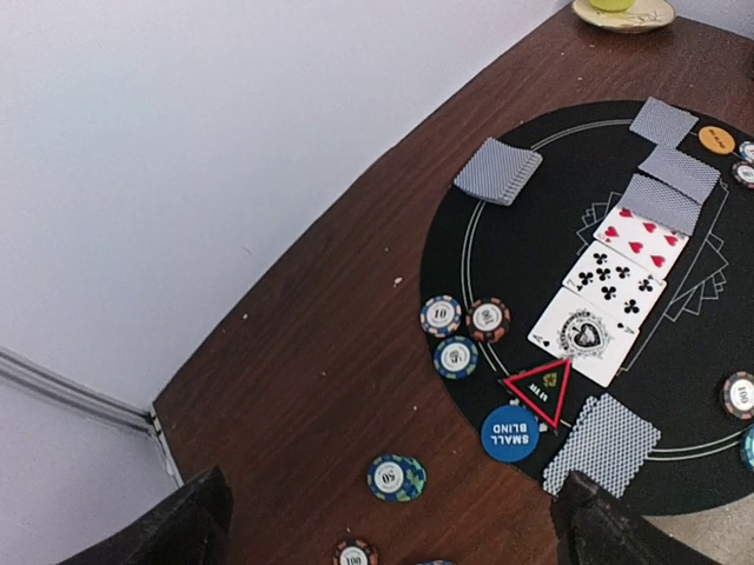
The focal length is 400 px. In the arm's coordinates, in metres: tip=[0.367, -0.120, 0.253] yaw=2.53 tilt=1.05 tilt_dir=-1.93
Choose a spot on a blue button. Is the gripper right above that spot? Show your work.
Blue button: pixel (511, 426)
Spot straight below the gripper: (508, 510)
Offset right in the picture ~ 0.009 m
Offset up in the picture ~ 0.069 m
Picture right, in the arm's axes = (cos(yaw), sin(yaw)) = (cos(2.53), sin(2.53)) = (-0.819, 0.574)
Picture up, in the arm's axes = (-sin(yaw), cos(yaw)) = (-0.574, -0.819)
Move = offset right * picture right + offset up * picture up = 0.009 * (-0.819, 0.574) + 0.069 * (-0.574, -0.819) = (-0.047, -0.051) m
New position = tip + move = (0.367, -0.120) + (-0.047, -0.051) = (0.320, -0.171) m
Length of the move = sqrt((-0.047)**2 + (-0.051)**2) = 0.069 m
Lined up (within 0.02 m)? 0.069 >= 0.02, so no
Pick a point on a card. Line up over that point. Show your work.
Card: pixel (574, 330)
Spot straight below the gripper: (508, 510)
Offset right in the picture ~ 0.076 m
Offset up in the picture ~ 0.145 m
Picture right, in the arm's axes = (cos(yaw), sin(yaw)) = (cos(2.53), sin(2.53)) = (-0.819, 0.574)
Picture up, in the arm's axes = (-sin(yaw), cos(yaw)) = (-0.574, -0.819)
Move = offset right * picture right + offset up * picture up = 0.076 * (-0.819, 0.574) + 0.145 * (-0.574, -0.819) = (-0.145, -0.075) m
New position = tip + move = (0.367, -0.120) + (-0.145, -0.075) = (0.222, -0.195) m
Length of the move = sqrt((-0.145)**2 + (-0.075)**2) = 0.163 m
Lined up before moving (within 0.02 m)? 0.163 >= 0.02, so no
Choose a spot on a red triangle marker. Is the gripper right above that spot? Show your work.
Red triangle marker: pixel (540, 387)
Spot straight below the gripper: (508, 510)
Offset right in the picture ~ 0.036 m
Offset up in the picture ~ 0.099 m
Picture right, in the arm's axes = (cos(yaw), sin(yaw)) = (cos(2.53), sin(2.53)) = (-0.819, 0.574)
Picture up, in the arm's axes = (-sin(yaw), cos(yaw)) = (-0.574, -0.819)
Move = offset right * picture right + offset up * picture up = 0.036 * (-0.819, 0.574) + 0.099 * (-0.574, -0.819) = (-0.086, -0.060) m
New position = tip + move = (0.367, -0.120) + (-0.086, -0.060) = (0.281, -0.180) m
Length of the move = sqrt((-0.086)**2 + (-0.060)**2) = 0.105 m
Lined up (within 0.02 m)? 0.105 >= 0.02, so no
